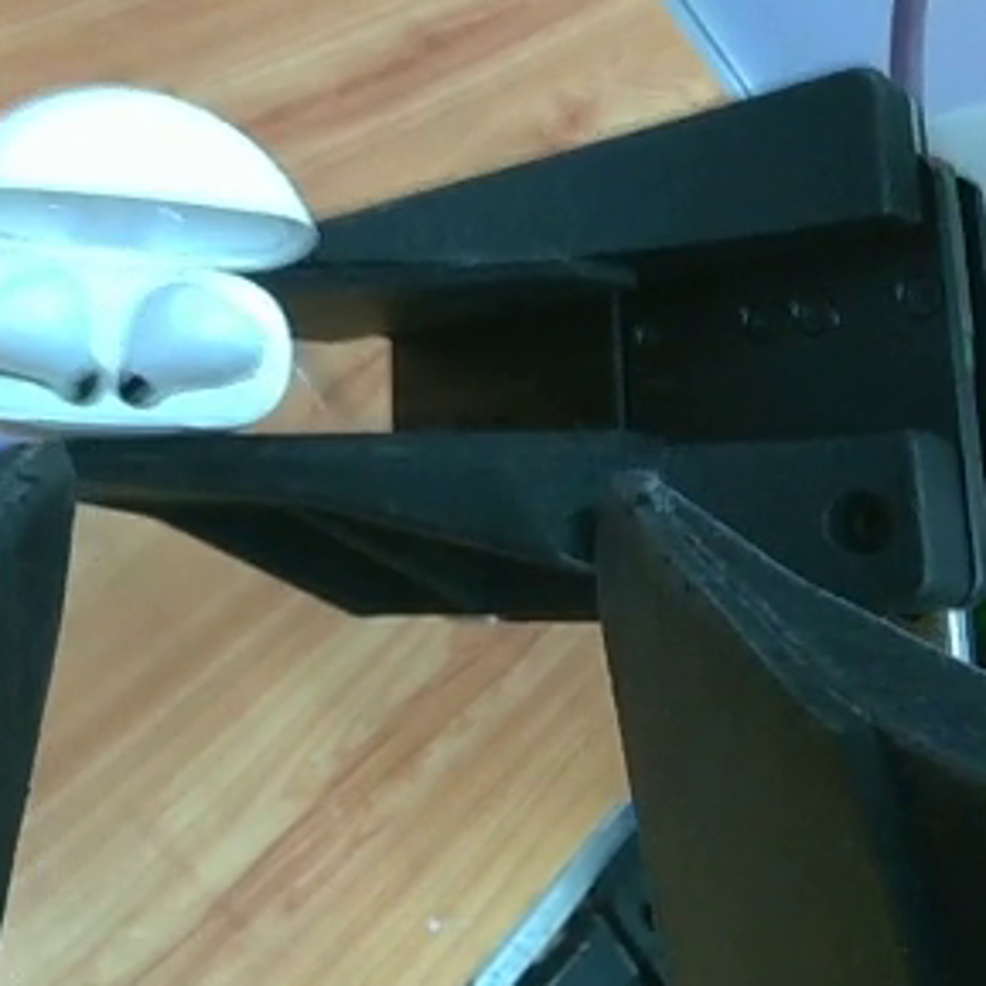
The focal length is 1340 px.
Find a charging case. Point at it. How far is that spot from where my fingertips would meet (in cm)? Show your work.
Where the fingertips would meet: pixel (324, 492), depth ≈ 14.9 cm
Charging case: pixel (117, 185), depth ≈ 15.1 cm
Forward = object depth - fingertip depth = 15.1 - 14.9 = 0.2 cm
Right of the fingertips ≈ -2.3 cm
Down from the fingertips ≈ -3.4 cm
Distance = √(forward² + right² + down²) = √(0.2² + (-2.3)² + (-3.4)²) = 4.1 cm
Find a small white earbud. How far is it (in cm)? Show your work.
Location: (192, 346)
Edge pixels: (123, 355), (252, 320)
Apparent span = √((252 - 123)² + (355 - 320)²) = 134 px
Actual span ≈ 1.7 cm
Distance from the camera = focal length · actual span / apparent span = 1340 · 1.7 / 134 = 17.0 cm
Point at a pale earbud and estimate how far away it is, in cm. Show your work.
Location: (25, 329)
Edge pixels: (19, 376), (58, 270)
Apparent span = √((58 - 19)² + (376 - 270)²) = 113 px
Actual span ≈ 1.3 cm
Distance from the camera = focal length · actual span / apparent span = 1340 · 1.3 / 113 = 15.4 cm
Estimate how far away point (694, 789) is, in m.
0.103
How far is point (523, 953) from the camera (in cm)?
40.1
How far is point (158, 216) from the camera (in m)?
0.158
